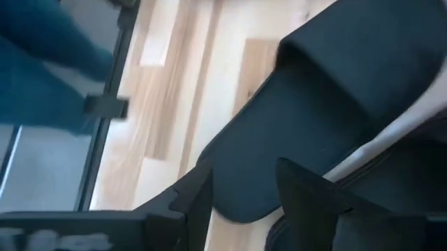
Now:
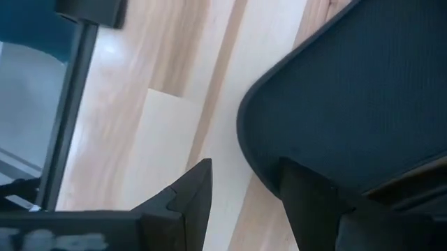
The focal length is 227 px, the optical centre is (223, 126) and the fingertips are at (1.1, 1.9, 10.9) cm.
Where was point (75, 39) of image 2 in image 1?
[95, 130]
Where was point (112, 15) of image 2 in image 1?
[119, 112]
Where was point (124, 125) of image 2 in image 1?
[128, 183]
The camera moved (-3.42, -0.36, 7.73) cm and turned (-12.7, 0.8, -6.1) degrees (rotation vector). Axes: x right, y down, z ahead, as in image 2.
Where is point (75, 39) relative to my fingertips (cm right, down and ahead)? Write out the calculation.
Match in image 1: (95, 130)
Lens distortion: small
With the camera's turn undone = (95, 130) rotated by (12.7, -0.8, 6.1) degrees = (90, 64)
Parallax in y = 64 - 39 = 25 px
Pixels from centre = 64 - 126 = -62 px
Depth = (focal length * move down - pixels from centre * move ahead) / parallax = (227 * (-0.36) - (-62) * 7.73) / 25 = (-81.72 - (-479.26)) / 25 = 397.54 / 25 = 15.9 cm
Right of the camera ~ -10.5 cm
Down from the camera ~ -6.2 cm
From the fingertips = (right, down, depth) - fingertips = (-10.5, -6.2, 15.9) - (1.1, 1.9, 10.9) = (-11.6, -8.1, 5.0) cm
Between the fingers? no
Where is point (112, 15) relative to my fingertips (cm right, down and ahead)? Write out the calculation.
Match in image 1: (119, 112)
Lens distortion: small
With the camera's turn undone = (119, 112) rotated by (12.7, -0.8, 6.1) degrees = (115, 48)
Parallax in y = 48 - 15 = 33 px
Pixels from centre = 48 - 126 = -78 px
Depth = (focal length * move down - pixels from centre * move ahead) / parallax = (227 * (-0.36) - (-78) * 7.73) / 33 = (-81.72 - (-602.94)) / 33 = 521.22 / 33 = 15.8 cm
Right of the camera ~ -7.9 cm
Down from the camera ~ -7.8 cm
From the fingertips = (right, down, depth) - fingertips = (-7.9, -7.8, 15.8) - (1.1, 1.9, 10.9) = (-9.0, -9.7, 4.9) cm
Between the fingers? no
